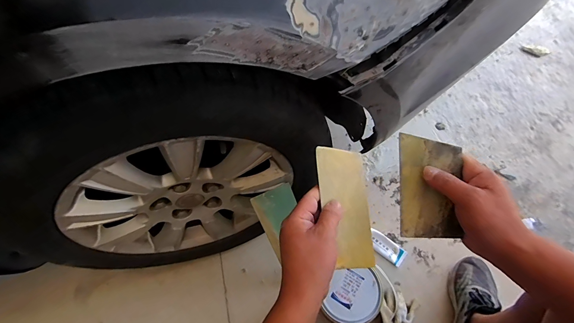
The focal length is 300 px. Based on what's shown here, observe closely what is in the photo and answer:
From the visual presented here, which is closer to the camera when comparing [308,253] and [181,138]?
[308,253]

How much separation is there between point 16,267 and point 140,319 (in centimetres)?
34.6

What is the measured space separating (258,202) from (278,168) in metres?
0.101

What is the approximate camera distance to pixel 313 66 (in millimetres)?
372

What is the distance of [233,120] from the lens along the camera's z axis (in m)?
0.470

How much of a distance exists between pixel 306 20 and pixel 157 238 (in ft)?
2.210

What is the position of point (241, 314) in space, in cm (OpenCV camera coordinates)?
(-12.8, 42.8, 83.6)

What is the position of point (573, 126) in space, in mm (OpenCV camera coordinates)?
(1001, -121, 1045)

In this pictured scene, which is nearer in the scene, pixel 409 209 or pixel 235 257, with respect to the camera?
pixel 409 209

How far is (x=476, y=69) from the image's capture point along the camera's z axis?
1.210 meters

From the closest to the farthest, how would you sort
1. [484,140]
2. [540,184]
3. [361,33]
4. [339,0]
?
1. [339,0]
2. [361,33]
3. [540,184]
4. [484,140]

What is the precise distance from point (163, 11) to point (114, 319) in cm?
91.7

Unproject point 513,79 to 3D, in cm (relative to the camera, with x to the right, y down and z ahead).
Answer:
(88.5, -32.2, 116.9)

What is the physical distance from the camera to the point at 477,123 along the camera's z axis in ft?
3.566

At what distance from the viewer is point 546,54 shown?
1.212m

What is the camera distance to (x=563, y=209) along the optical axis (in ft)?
2.959

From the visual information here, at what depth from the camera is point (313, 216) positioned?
0.374 meters

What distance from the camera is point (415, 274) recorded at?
0.839 metres

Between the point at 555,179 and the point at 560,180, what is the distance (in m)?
0.014

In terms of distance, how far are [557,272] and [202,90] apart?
46.5 cm

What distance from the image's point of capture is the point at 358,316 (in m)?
0.663

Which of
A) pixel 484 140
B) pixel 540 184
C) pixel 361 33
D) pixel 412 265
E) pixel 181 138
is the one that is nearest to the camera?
pixel 361 33
